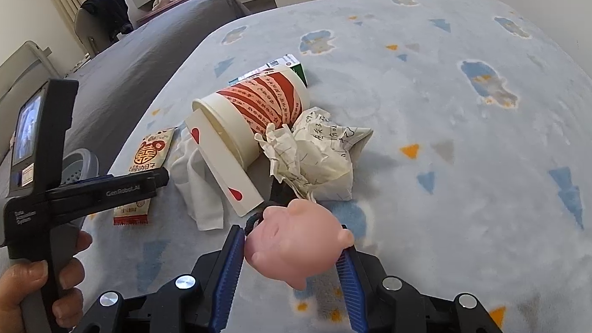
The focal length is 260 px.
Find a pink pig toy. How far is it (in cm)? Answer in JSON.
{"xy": [297, 241], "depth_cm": 9.6}
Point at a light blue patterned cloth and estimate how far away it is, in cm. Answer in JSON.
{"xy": [489, 185], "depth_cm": 14.2}
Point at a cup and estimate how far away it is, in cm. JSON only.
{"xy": [240, 111], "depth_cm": 17.6}
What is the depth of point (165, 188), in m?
0.233
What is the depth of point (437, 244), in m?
0.135
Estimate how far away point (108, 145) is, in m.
0.507
